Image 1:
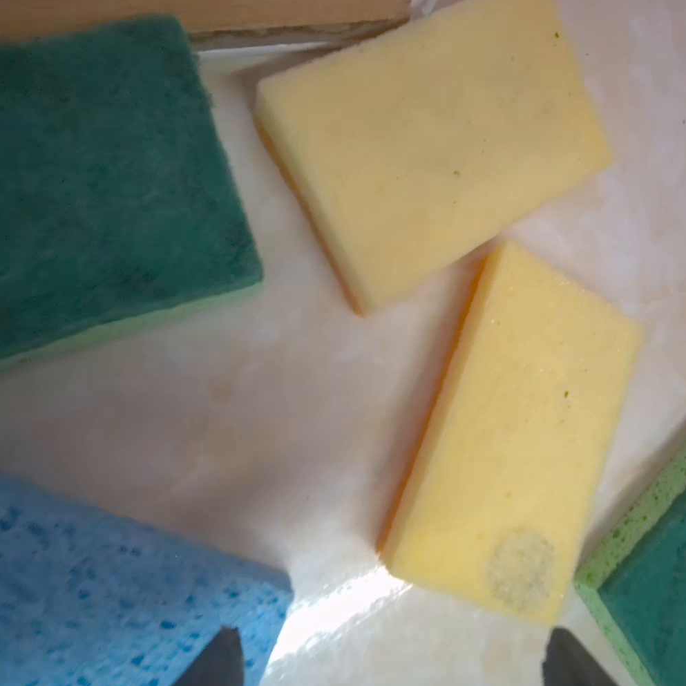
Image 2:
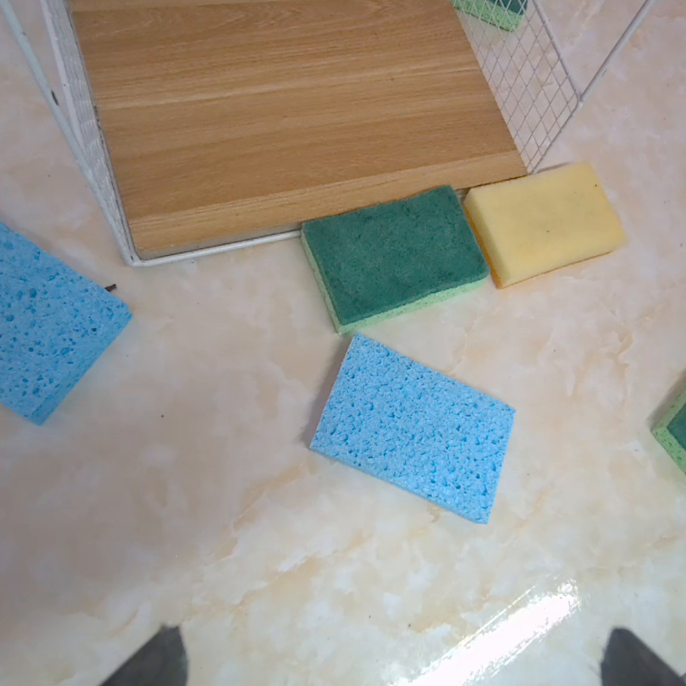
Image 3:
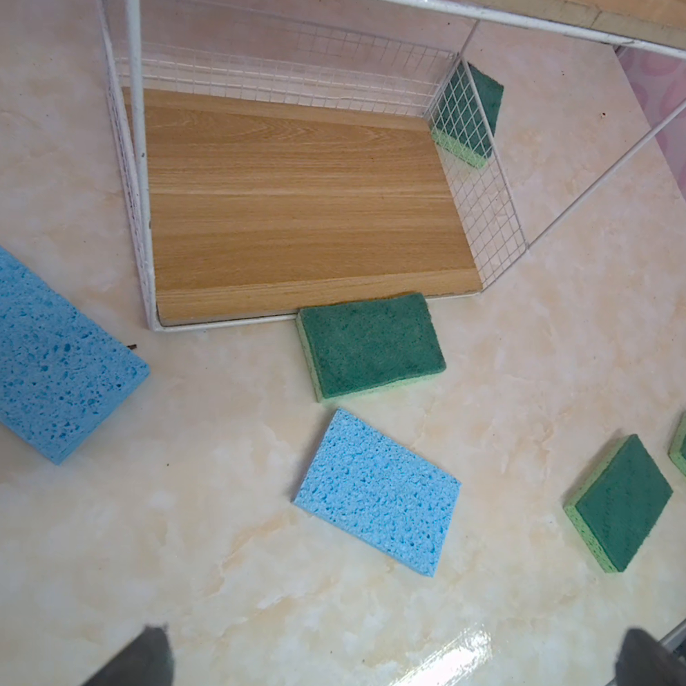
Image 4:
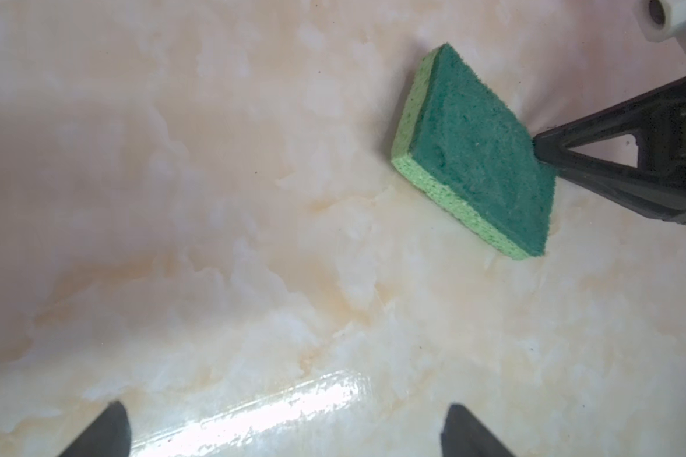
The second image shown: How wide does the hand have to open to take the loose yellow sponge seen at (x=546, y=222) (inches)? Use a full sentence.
Width-wise, the loose yellow sponge seen at (x=546, y=222) comes in at 2.9 in.

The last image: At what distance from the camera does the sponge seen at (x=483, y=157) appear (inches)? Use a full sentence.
From where the picture was taken, the sponge seen at (x=483, y=157) is about 8.8 in away.

